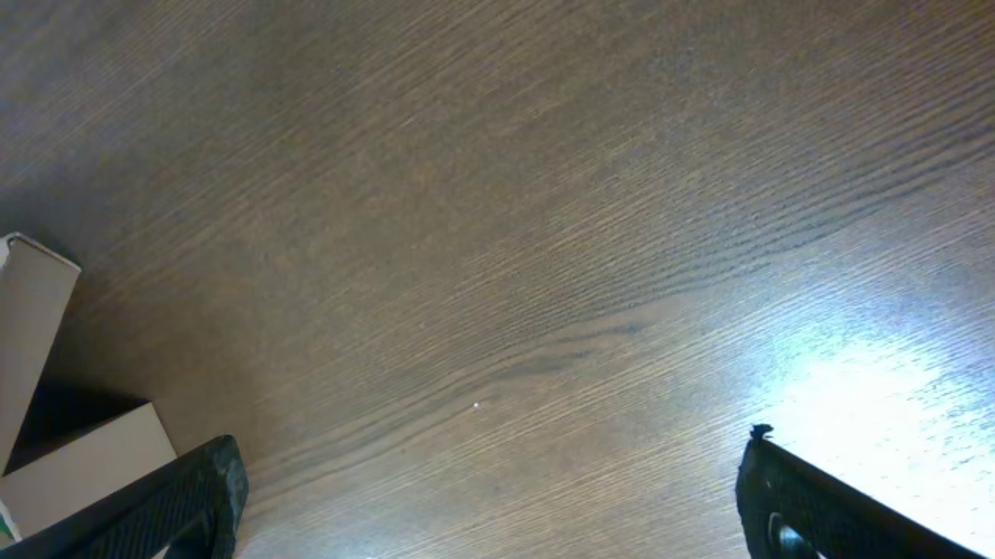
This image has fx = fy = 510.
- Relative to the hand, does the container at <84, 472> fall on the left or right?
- left
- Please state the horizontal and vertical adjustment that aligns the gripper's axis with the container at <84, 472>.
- left 0.246 metres and down 0.160 metres
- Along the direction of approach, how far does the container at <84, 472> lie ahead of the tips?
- ~0.151 metres
